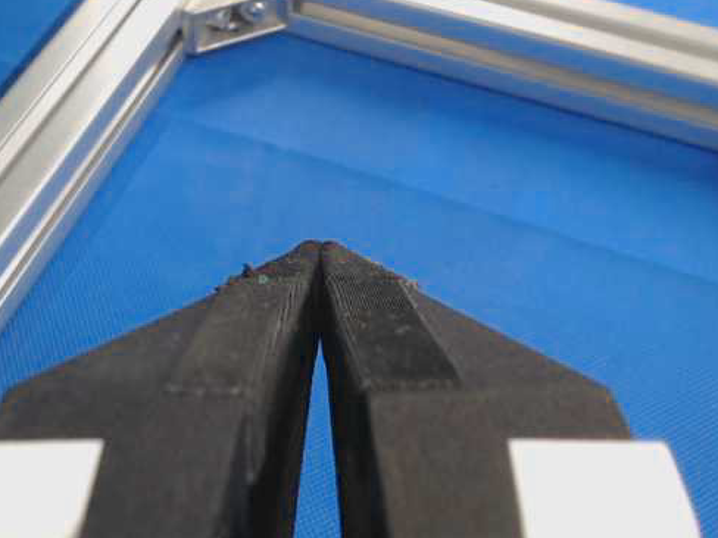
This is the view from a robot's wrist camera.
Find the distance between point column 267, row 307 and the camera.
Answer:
around 4.3 inches
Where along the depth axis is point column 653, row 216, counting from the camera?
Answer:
around 11.7 inches
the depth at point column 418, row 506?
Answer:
around 2.6 inches
